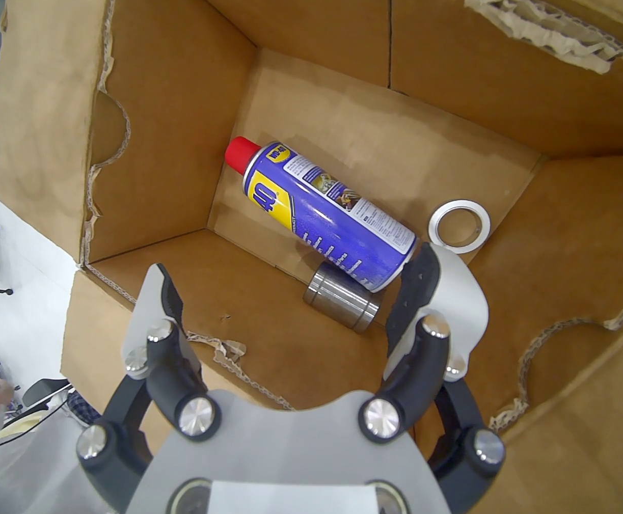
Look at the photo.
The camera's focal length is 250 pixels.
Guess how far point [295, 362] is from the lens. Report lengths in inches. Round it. 8 in
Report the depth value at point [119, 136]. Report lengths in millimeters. 162 mm
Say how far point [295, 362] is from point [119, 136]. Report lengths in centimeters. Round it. 21 cm
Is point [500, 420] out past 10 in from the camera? no
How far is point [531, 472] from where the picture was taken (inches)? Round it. 4 in
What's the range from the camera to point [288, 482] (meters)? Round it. 0.05 m
